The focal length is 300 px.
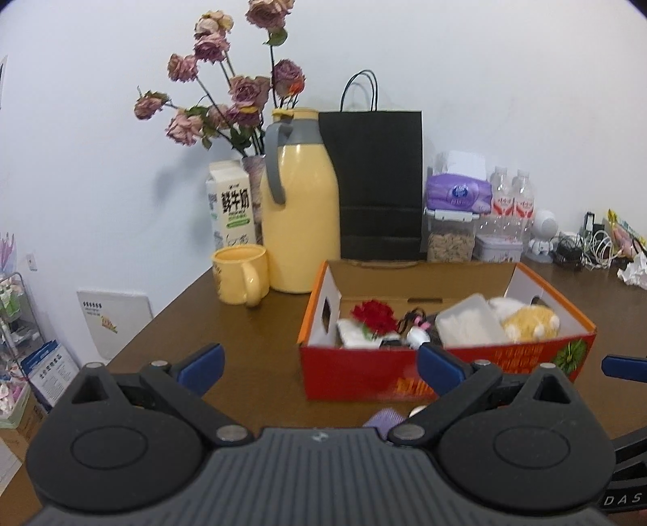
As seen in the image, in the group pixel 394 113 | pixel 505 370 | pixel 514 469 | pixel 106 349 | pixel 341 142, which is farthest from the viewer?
pixel 106 349

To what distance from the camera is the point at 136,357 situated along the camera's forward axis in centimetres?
34.7

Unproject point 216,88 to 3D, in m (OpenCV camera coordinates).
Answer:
(-0.272, -0.468, 0.644)

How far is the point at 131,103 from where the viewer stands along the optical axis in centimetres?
67.1

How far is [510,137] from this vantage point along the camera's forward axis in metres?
0.60

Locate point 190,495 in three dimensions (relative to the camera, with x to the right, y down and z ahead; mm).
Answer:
(-23, 39, 38)

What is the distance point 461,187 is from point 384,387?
1.454ft

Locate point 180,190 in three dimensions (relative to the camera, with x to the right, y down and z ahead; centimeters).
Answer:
(-39.0, -22.1, 75.5)

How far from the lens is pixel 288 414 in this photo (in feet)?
0.88

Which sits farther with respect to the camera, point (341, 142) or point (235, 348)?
point (341, 142)

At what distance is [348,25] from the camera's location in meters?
0.55

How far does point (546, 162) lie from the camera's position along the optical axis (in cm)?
60.1

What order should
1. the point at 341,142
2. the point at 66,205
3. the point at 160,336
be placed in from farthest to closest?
the point at 66,205
the point at 341,142
the point at 160,336

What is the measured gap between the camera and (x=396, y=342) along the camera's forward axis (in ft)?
1.12

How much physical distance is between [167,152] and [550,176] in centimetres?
105.6

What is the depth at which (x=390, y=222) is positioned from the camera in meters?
0.61

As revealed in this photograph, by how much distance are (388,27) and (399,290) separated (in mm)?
623

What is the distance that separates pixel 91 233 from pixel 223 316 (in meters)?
0.79

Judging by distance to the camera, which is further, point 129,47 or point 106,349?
point 106,349

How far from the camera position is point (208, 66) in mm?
620

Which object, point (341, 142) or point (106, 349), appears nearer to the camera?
point (341, 142)

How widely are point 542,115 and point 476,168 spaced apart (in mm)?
305

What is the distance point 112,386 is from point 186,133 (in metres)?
0.53
